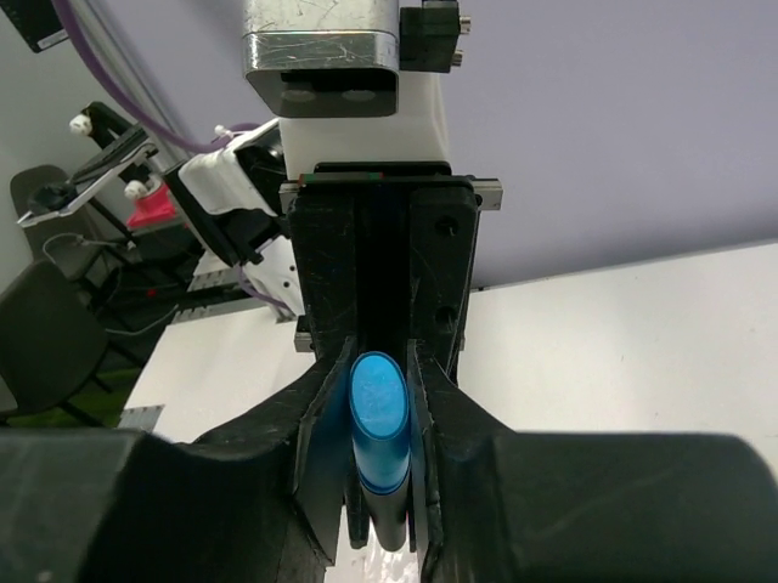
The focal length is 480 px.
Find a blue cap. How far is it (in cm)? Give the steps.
Location: (379, 394)
Endpoints: (353, 423), (407, 423)
Span in the image = 407 - 353 = 54 px
Actual span ≈ 1.3 cm
Depth = focal length · actual span / span in the image = 480 · 1.3 / 54 = 11.6 cm
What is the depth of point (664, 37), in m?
0.58
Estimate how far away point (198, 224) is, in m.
0.49
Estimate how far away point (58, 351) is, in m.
1.57
